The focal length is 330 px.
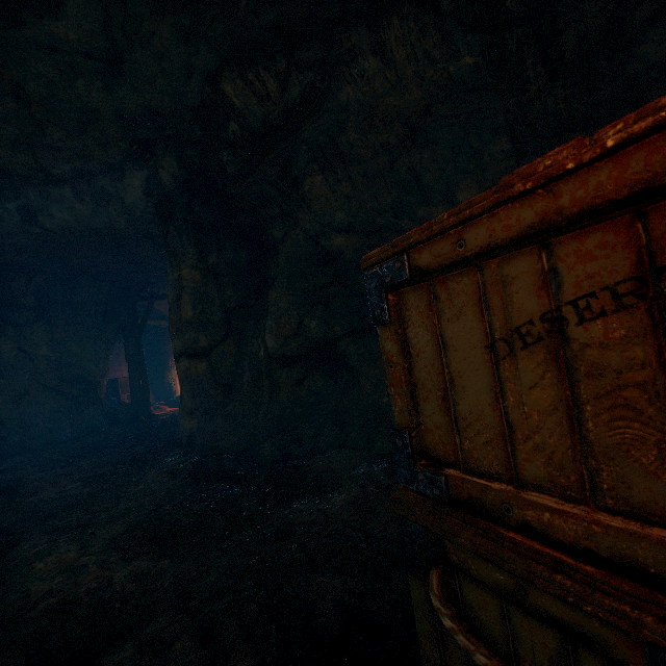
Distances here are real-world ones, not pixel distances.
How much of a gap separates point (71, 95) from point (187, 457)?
5211 mm

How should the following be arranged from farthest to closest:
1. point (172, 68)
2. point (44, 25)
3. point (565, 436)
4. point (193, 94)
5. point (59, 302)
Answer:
point (59, 302) > point (193, 94) > point (172, 68) > point (44, 25) > point (565, 436)

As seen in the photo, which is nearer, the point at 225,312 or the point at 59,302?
the point at 225,312

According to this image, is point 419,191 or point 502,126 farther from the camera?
point 419,191

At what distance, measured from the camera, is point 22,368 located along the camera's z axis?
8.35 m

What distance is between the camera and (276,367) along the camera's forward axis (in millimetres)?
5535

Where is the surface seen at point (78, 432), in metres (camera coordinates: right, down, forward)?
(-7.62, 2.98, 9.98)

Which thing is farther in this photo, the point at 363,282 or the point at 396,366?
the point at 363,282

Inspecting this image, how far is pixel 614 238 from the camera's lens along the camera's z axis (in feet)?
2.04

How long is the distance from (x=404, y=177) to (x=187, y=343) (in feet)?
14.5

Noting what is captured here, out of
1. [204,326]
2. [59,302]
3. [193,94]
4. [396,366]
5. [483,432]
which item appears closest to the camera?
[483,432]

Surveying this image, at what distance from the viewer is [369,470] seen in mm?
3531

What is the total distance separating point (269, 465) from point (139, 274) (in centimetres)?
804

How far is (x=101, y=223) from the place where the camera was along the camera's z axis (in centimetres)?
660

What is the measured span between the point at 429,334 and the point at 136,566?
9.37ft

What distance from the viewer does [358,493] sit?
3078 mm

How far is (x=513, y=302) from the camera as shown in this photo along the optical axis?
0.80 metres

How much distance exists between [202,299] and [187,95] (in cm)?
295

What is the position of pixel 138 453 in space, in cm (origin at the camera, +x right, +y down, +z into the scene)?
(-357, 221, 612)

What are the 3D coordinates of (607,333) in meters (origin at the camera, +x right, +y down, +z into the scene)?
(0.53, 0.00, 0.65)

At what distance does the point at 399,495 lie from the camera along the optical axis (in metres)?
1.20

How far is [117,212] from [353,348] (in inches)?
205

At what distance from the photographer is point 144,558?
8.36 feet
